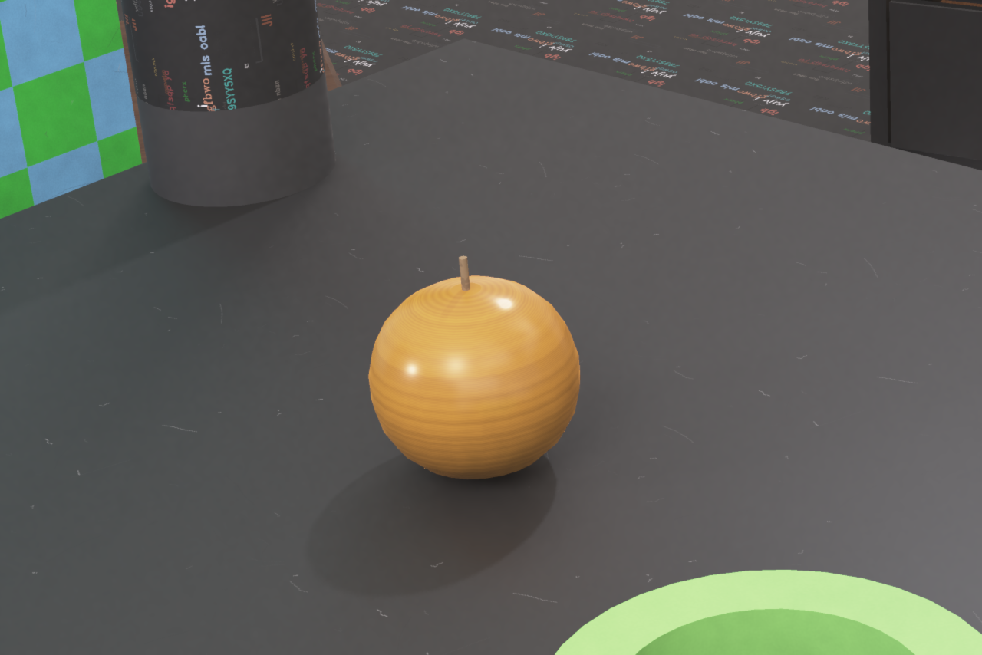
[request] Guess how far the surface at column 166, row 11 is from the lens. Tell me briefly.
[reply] Around 890mm.
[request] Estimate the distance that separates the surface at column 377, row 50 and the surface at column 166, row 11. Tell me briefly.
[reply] Roughly 2649mm.
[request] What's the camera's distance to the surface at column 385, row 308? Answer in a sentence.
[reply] I'd say 822mm.
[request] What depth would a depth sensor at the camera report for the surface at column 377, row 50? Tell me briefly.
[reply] Roughly 3522mm.
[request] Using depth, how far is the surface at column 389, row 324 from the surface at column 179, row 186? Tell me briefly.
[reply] Roughly 255mm.
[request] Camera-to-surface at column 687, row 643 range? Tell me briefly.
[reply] Roughly 584mm.
